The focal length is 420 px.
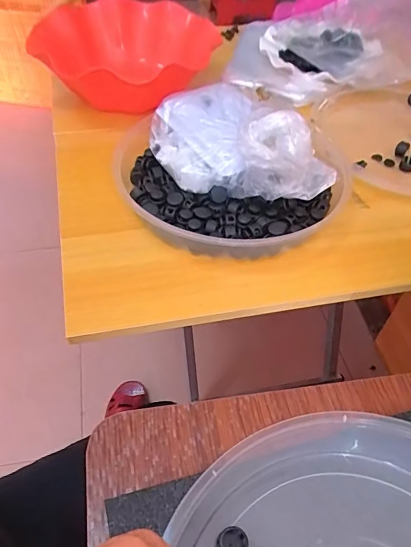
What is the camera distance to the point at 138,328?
1.152 feet

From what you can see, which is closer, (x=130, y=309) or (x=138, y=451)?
(x=138, y=451)

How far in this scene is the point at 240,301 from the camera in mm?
369

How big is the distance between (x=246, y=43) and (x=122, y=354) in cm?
63.8

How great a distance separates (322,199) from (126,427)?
11.71 inches

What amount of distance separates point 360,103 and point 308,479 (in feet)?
1.671

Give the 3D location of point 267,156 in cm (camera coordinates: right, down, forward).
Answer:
(5.3, -9.8, 38.4)

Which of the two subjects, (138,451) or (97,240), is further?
(97,240)

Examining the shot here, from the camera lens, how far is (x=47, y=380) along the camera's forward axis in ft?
3.140

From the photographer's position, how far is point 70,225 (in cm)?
43.4

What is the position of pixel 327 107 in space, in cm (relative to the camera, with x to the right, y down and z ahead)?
(15.7, -20.8, 58.4)

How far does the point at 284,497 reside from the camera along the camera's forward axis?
0.248m

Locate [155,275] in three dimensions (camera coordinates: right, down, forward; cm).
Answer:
(-4.7, 0.4, 39.2)

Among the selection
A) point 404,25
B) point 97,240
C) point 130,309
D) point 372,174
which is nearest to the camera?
point 130,309

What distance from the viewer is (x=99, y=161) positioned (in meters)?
0.505

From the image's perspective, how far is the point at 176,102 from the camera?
46.0 cm

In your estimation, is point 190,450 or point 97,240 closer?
point 190,450

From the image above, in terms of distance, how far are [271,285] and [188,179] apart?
0.446ft

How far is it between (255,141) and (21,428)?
0.890m

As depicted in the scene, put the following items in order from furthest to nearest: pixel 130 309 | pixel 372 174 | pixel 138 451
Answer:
pixel 372 174, pixel 130 309, pixel 138 451

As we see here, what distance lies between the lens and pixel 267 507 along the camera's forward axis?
0.243 m

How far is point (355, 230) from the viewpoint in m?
0.445

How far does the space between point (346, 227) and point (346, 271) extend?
2.56 inches
